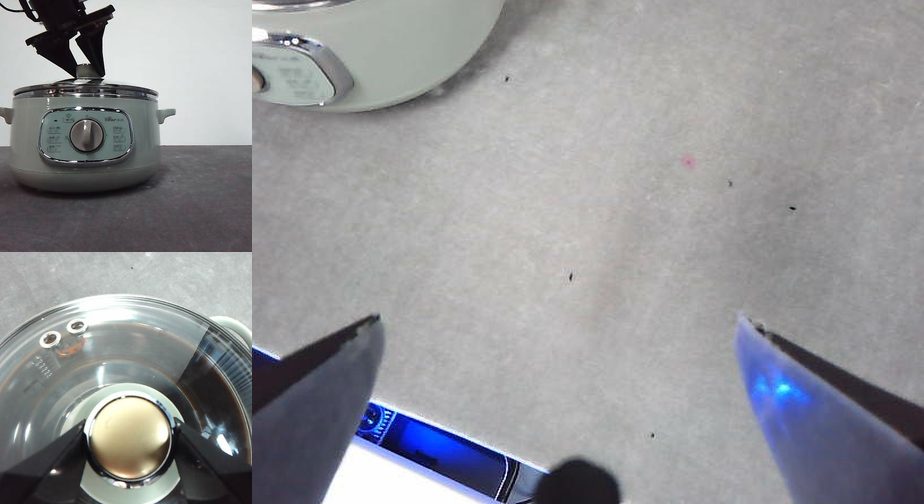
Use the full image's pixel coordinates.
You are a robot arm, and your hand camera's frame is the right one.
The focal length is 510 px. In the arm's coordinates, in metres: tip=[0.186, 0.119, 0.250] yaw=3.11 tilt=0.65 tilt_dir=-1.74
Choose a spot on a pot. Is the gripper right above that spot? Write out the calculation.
Pot: at (359, 40)
Where the gripper would land: (530, 355)
Offset right in the picture ≈ -0.107 m
Offset up in the picture ≈ 0.171 m
Picture right, in the arm's axes = (cos(yaw), sin(yaw)) = (cos(3.11), sin(3.11)) = (-1.000, 0.032)
Picture up, in the arm's axes = (-sin(yaw), cos(yaw)) = (-0.032, -1.000)
Move = offset right * picture right + offset up * picture up = -0.107 * (-1.000, 0.032) + 0.171 * (-0.032, -1.000) = (0.102, -0.174) m
New position = tip + move = (0.186, 0.119) + (0.102, -0.174) = (0.288, -0.055) m
Distance to move = sqrt(0.102^2 + (-0.174)^2) = 0.202 m
Lined up (within 0.02 m)? 0.202 >= 0.02, so no
